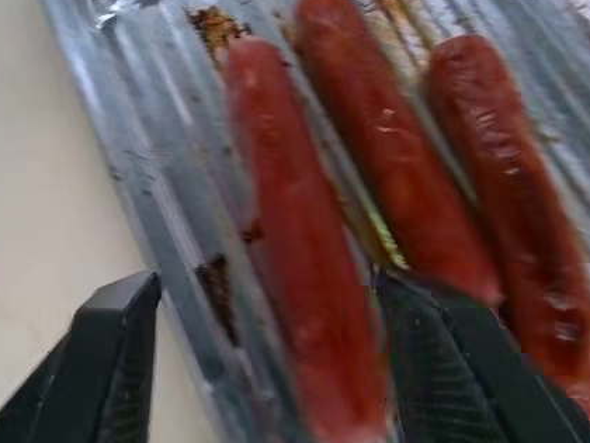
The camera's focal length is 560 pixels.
Relative to the camera, the surface at (238,312) sits at a depth of 132 mm.
The z-distance from the camera to the surface at (312,376) is 116 mm.
The surface at (197,376) lies at roughly 126 mm from the camera.
